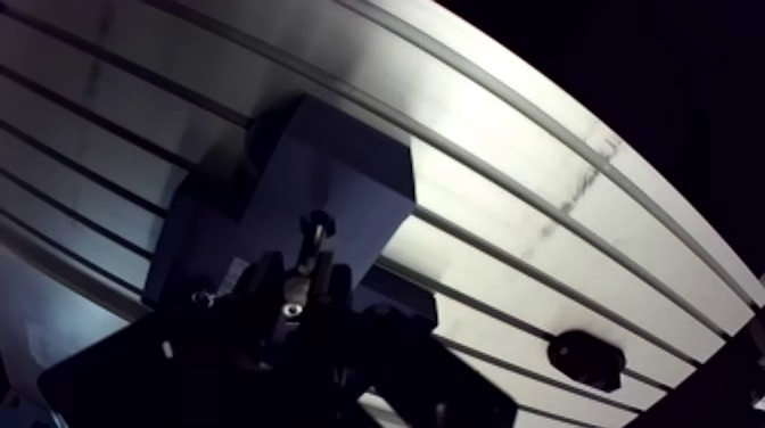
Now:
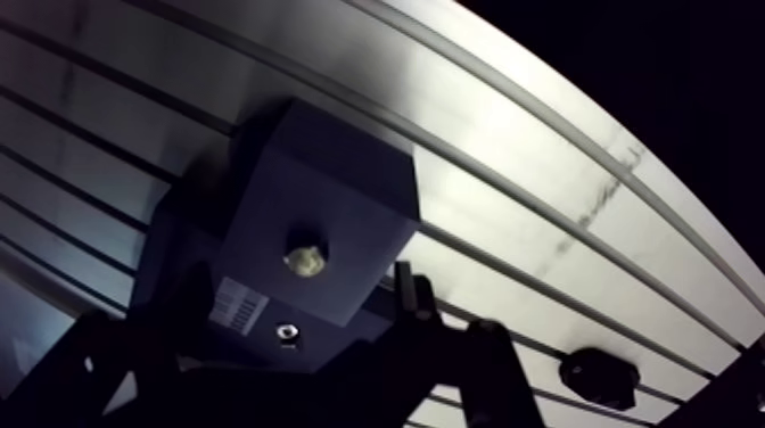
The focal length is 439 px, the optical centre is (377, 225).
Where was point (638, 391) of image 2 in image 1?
[624, 374]
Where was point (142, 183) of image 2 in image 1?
[161, 171]
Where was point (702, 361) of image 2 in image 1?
[688, 348]
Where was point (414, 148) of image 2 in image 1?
[411, 139]
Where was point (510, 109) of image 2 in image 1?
[497, 105]
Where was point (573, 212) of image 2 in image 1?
[555, 198]
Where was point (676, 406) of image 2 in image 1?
[664, 393]
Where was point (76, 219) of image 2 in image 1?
[96, 204]
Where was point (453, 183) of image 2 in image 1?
[445, 171]
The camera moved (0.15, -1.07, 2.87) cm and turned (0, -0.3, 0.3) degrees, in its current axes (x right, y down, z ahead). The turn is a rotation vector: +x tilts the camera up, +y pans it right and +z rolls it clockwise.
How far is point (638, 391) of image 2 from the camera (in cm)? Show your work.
In image 1: (624, 374)
Lens distortion: too large to triangulate
Depth by eye ≈ 37.9 cm
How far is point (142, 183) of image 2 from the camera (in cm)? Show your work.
In image 1: (161, 171)
Lens distortion: too large to triangulate
Depth by eye ≈ 26.0 cm
